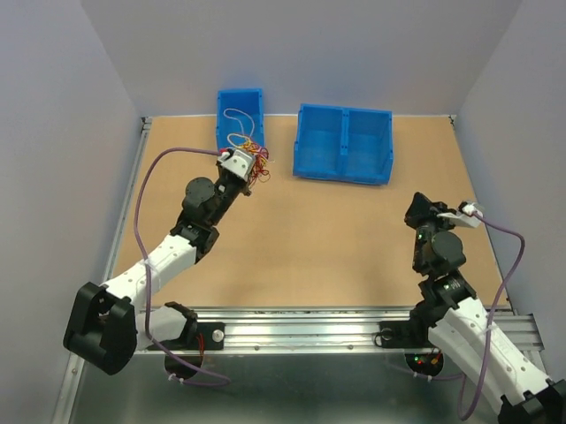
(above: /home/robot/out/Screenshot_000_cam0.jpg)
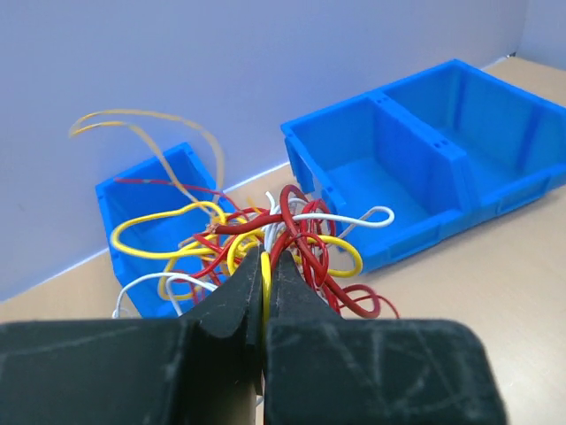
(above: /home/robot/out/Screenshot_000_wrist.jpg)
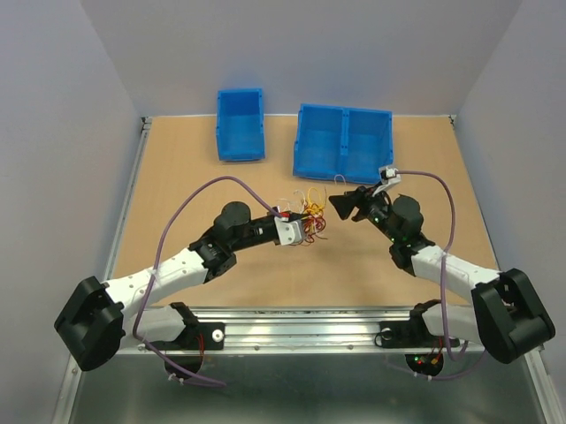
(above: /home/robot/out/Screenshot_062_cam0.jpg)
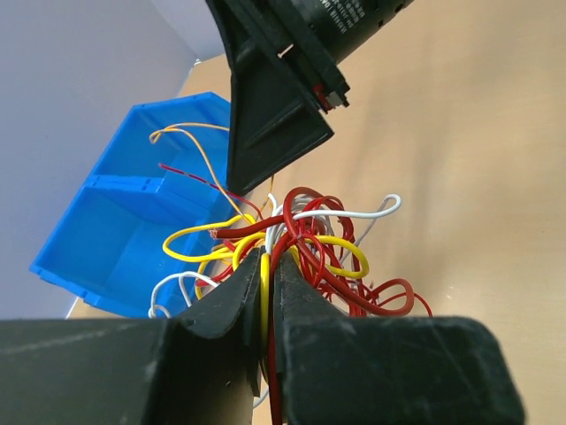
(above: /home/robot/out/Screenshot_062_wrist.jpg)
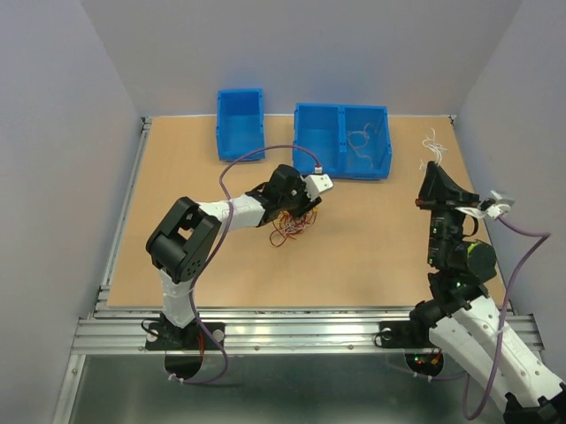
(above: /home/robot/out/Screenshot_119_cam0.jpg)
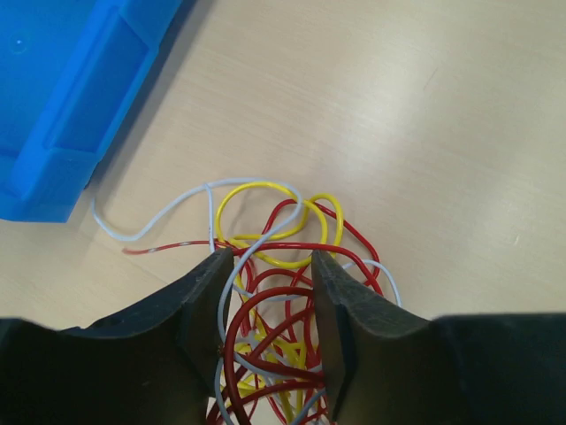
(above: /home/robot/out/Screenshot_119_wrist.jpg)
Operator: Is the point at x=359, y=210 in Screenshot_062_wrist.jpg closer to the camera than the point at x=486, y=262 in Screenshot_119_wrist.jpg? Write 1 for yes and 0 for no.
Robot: 0
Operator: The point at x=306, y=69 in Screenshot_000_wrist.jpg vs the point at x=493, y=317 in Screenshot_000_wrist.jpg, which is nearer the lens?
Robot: point at x=493, y=317 in Screenshot_000_wrist.jpg
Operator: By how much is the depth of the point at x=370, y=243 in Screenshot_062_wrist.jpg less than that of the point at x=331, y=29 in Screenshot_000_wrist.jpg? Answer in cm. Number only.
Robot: 16.7
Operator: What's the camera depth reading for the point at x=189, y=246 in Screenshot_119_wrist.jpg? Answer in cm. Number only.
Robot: 20.4
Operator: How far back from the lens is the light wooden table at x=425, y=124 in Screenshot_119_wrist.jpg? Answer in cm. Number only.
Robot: 18.1
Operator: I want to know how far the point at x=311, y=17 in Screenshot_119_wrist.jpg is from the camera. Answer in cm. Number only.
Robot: 19.4
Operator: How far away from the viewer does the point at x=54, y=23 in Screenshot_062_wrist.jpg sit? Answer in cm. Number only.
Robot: 57.1
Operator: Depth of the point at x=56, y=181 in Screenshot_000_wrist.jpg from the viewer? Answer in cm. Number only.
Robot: 49.0
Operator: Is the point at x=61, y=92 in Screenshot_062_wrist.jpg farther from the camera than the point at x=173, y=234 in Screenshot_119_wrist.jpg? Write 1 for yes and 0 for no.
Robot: 1
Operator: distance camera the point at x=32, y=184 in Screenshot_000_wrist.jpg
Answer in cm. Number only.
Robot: 47.8
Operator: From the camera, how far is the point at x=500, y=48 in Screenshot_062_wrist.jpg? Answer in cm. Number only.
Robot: 40.7
